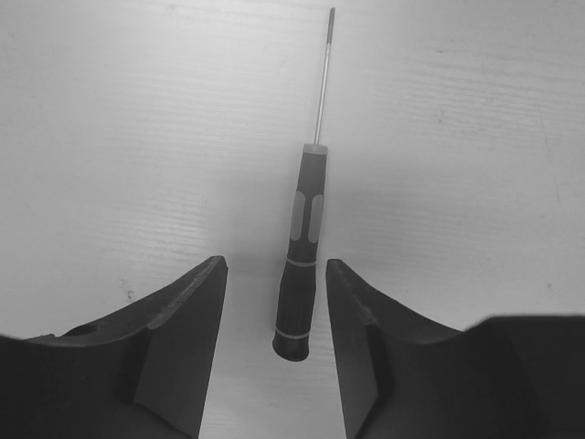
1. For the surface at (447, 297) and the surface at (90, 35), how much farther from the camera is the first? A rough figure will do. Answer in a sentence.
Relative to the surface at (90, 35), the surface at (447, 297) is further back by 4 cm.
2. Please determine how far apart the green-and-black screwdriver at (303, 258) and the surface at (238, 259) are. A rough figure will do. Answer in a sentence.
Taking depth into account, the green-and-black screwdriver at (303, 258) and the surface at (238, 259) are 3 cm apart.
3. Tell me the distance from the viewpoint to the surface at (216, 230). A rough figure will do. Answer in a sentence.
The depth at the surface at (216, 230) is 16 cm.
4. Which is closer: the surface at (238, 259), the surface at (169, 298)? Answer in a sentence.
When the surface at (238, 259) and the surface at (169, 298) are compared by distance to the camera, the closer is the surface at (169, 298).
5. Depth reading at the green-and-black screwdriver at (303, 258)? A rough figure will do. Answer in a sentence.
From the viewpoint of this photo, the green-and-black screwdriver at (303, 258) is 15 cm away.
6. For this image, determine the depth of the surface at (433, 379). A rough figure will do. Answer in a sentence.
The photo places the surface at (433, 379) at a depth of 5 cm.
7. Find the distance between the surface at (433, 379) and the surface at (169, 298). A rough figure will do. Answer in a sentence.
The 3D distance between the surface at (433, 379) and the surface at (169, 298) comes to 7 cm.
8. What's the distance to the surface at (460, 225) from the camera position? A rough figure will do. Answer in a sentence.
The surface at (460, 225) appears at a camera distance of 16 cm.
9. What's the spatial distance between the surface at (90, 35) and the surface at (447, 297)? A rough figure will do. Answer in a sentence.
The direct distance between the surface at (90, 35) and the surface at (447, 297) works out to 19 cm.
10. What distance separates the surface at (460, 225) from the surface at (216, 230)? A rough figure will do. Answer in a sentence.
Taking depth into account, the surface at (460, 225) and the surface at (216, 230) are 11 cm apart.
